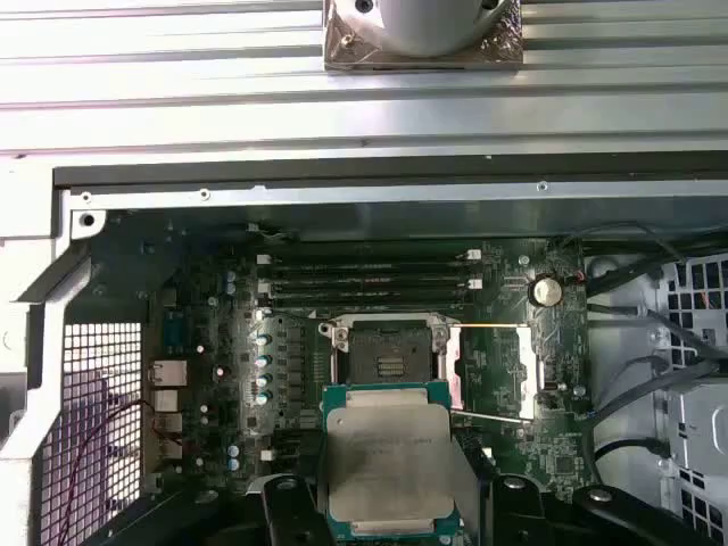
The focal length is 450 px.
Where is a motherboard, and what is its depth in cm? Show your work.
Position in the image: (271, 321)
Edges: (187, 369), (588, 369)
Size in the image = 588 - 187 = 401 px
True size ≈ 28.1 cm
Depth = focal length · true size / size in the image = 450 · 28.1 / 401 = 31.5 cm
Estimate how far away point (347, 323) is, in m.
0.326
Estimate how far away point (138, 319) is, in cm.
29.0
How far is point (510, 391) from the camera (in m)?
0.321
